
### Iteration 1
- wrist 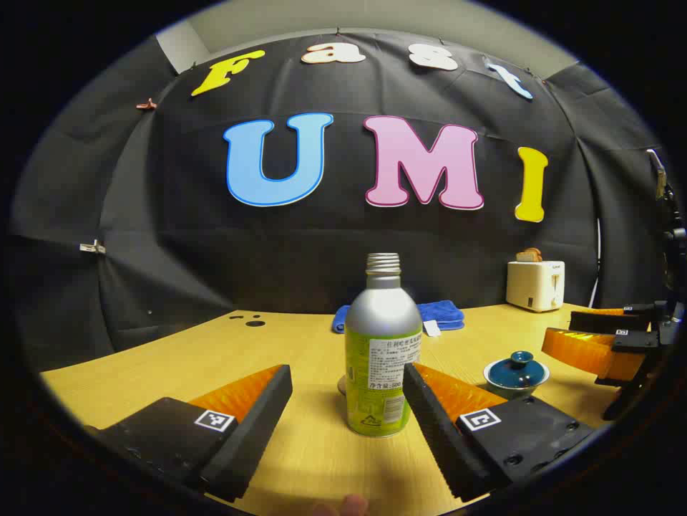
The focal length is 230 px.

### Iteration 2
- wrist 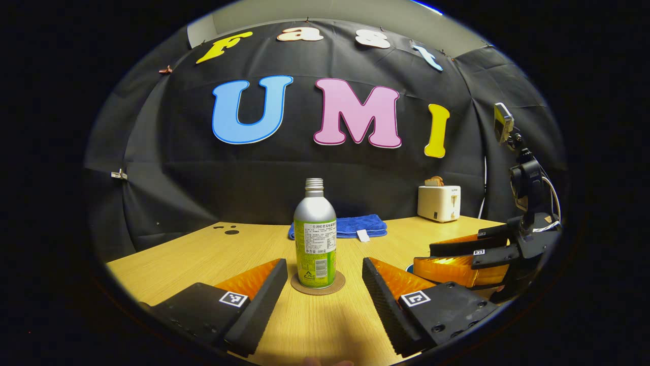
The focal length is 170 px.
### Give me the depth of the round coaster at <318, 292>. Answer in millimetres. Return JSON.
{"result_mm": 217}

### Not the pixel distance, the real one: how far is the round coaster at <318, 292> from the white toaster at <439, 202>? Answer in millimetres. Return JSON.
{"result_mm": 673}

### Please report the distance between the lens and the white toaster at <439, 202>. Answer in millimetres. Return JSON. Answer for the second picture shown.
{"result_mm": 606}

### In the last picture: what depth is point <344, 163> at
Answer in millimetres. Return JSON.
{"result_mm": 601}

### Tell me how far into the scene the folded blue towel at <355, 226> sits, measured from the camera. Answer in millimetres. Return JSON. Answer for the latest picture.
{"result_mm": 544}

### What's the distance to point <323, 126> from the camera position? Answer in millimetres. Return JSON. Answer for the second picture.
{"result_mm": 542}

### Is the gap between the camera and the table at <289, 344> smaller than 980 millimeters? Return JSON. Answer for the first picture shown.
{"result": true}

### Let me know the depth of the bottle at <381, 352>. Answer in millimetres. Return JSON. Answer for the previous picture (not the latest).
{"result_mm": 160}

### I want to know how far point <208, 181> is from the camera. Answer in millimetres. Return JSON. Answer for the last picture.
{"result_mm": 512}

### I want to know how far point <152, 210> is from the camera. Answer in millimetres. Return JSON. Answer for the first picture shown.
{"result_mm": 549}

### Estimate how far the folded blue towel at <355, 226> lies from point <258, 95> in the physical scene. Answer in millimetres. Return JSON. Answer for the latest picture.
{"result_mm": 654}

